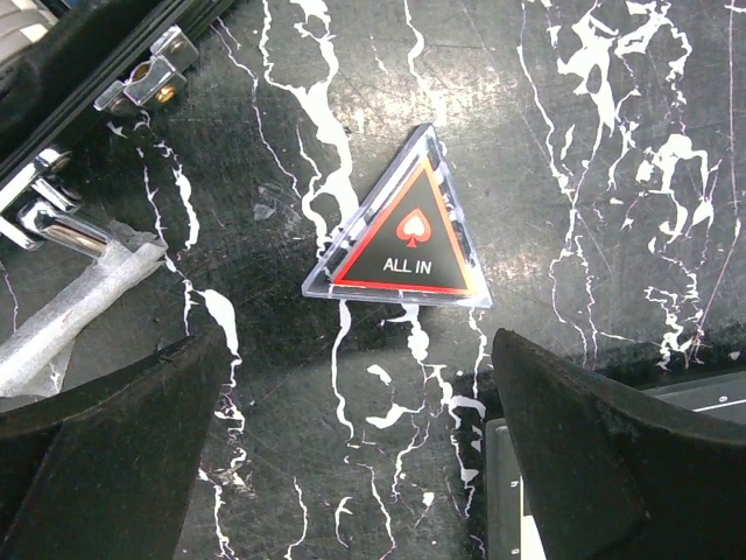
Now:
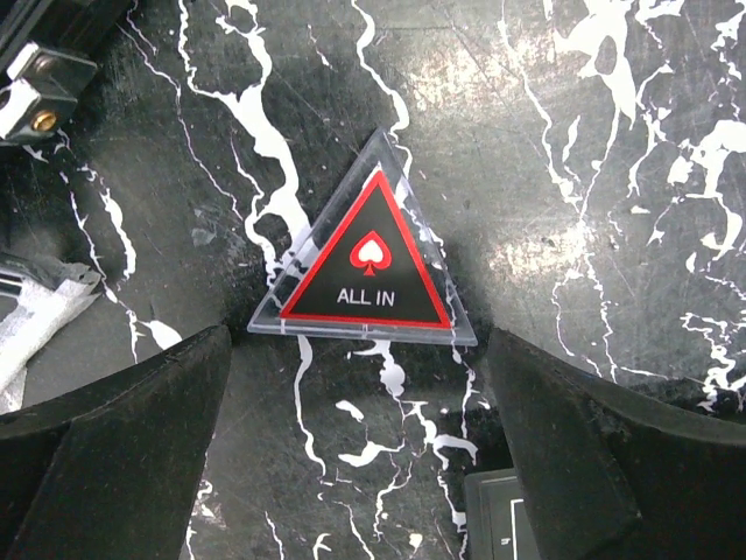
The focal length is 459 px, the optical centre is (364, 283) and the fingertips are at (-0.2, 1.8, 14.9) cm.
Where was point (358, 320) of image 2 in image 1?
[399, 286]
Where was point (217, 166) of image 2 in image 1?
[283, 149]
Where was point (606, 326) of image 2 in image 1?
[590, 296]
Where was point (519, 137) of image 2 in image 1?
[529, 138]
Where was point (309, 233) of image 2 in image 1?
[358, 211]
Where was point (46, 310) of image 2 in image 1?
[117, 274]
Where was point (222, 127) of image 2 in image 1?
[290, 115]
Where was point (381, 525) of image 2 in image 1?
[399, 485]
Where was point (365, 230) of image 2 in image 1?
[410, 208]
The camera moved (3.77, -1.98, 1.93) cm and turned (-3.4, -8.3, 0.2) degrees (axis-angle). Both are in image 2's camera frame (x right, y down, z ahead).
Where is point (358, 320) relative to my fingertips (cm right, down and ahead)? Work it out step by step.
Match in image 1: (399, 286)
Lens distortion: small
Corrected for the turn = (399, 286) rotated by (3.4, 8.3, -0.2) degrees = (467, 258)
Disparity in x = 467 - 358 = 109 px
Pixels from centre = 467 - 364 = 103 px
Depth = (focal length × move right - pixels from centre × move ahead) / disparity = (459 × 3.77 - 103 × 1.93) / 109 = (1730.43 - 198.79) / 109 = 1531.64 / 109 = 14.1 cm
Right of the camera = (x - centre x) × depth / focal length = (358 - 364) × 14.1 / 459 = -0.2 cm
Down from the camera = (y - centre y) × depth / focal length = (320 - 283) × 14.1 / 459 = 1.1 cm
From the fingertips = (right, down, depth) - fingertips = (-0.2, 1.1, 14.1) - (-0.2, 1.8, 14.9) = (0.0, -0.7, -0.8) cm
Would the fingertips close on that exact spot? maybe
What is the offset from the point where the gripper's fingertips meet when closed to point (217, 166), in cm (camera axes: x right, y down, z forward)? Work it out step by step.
Match in image 1: (283, 149)
Lens distortion: small
Corrected for the turn = (283, 149) rotated by (3.4, 8.3, -0.2) degrees = (349, 121)
Disparity in x = 349 - 217 = 132 px
Pixels from centre = 349 - 364 = -15 px
Depth = (focal length × move right - pixels from centre × move ahead) / disparity = (459 × 3.77 - (-15) × 1.93) / 132 = (1730.43 - (-28.95)) / 132 = 1759.38 / 132 = 13.3 cm
Right of the camera = (x - centre x) × depth / focal length = (217 - 364) × 13.3 / 459 = -4.3 cm
Down from the camera = (y - centre y) × depth / focal length = (166 - 283) × 13.3 / 459 = -3.4 cm
From the fingertips = (right, down, depth) - fingertips = (-4.3, -3.4, 13.3) - (-0.2, 1.8, 14.9) = (-4.1, -5.2, -1.6) cm
Would the fingertips close on that exact spot? no
